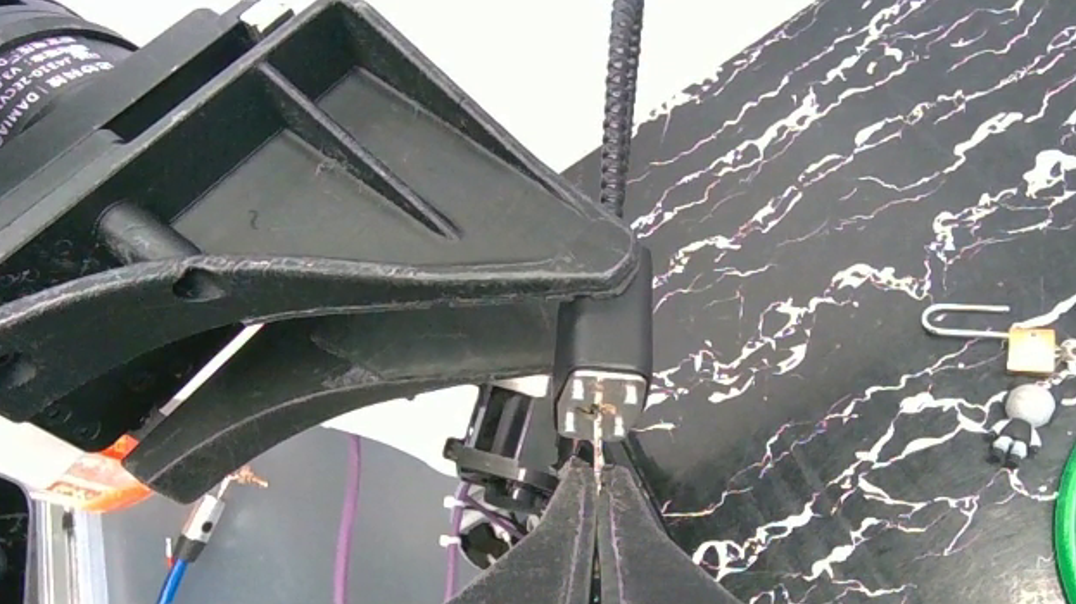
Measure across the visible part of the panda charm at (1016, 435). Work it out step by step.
Actual size ≈ 5.2 cm
Opposite edges: (1004, 465), (1038, 386)
Size in pixels = √((1038 - 1004)² + (465 - 386)²) = 86 px
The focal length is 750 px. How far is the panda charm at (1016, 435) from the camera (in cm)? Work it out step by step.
Depth = focal length × actual size / size in pixels = 750 × 5.2 / 86 = 45.3 cm
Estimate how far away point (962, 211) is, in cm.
52.7
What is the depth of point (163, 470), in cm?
17.2
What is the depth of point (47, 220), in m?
0.12
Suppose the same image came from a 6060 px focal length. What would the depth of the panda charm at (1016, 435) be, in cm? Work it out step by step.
Depth = focal length × actual size / size in pixels = 6060 × 5.2 / 86 = 366.4 cm
